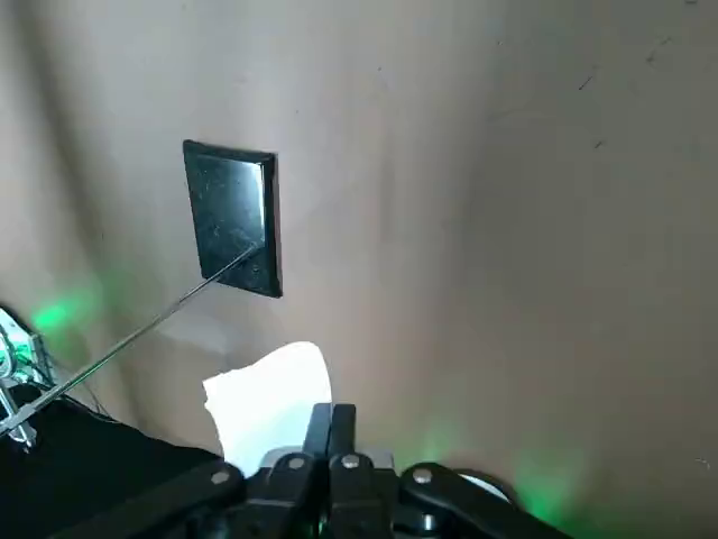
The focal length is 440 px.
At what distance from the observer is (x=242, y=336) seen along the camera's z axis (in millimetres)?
705

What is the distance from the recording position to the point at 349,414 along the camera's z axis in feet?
0.457

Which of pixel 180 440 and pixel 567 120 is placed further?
pixel 180 440

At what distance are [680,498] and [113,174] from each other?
2.931ft

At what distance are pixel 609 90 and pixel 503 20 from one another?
0.370 feet

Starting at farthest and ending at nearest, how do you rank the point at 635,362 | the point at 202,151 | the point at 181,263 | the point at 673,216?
the point at 181,263, the point at 202,151, the point at 635,362, the point at 673,216

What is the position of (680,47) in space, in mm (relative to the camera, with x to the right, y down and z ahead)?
(260, -182, 351)

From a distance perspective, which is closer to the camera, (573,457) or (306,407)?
(306,407)

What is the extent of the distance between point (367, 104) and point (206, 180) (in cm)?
23.8

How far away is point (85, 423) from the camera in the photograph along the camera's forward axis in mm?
1000

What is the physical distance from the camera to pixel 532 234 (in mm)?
464

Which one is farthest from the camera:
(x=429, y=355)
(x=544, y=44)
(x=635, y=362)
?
(x=429, y=355)

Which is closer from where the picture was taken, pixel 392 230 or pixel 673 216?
pixel 673 216

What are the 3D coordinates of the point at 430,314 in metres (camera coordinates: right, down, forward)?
(0.089, 0.056, 0.557)

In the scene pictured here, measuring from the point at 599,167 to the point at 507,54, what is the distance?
0.138m

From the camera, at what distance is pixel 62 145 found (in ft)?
2.136

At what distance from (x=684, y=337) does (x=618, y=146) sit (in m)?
0.222

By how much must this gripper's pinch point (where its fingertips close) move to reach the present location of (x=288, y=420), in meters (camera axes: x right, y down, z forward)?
(-0.020, 0.004, 0.015)

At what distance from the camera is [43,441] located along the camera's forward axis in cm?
96.3

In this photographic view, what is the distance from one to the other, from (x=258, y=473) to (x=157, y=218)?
2.043 feet

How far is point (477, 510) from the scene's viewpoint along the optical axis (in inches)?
3.50

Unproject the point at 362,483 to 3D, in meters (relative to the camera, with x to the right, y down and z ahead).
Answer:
(0.001, 0.048, 0.098)

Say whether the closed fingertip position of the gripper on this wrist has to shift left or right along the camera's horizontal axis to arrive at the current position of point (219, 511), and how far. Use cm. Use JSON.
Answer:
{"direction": "left", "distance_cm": 2.3}

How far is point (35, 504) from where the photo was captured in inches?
34.25

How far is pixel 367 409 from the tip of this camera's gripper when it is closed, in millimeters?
550

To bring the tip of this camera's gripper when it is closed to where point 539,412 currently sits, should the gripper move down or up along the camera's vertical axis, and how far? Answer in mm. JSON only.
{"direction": "down", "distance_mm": 131}

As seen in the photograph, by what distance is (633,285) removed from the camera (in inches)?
17.77
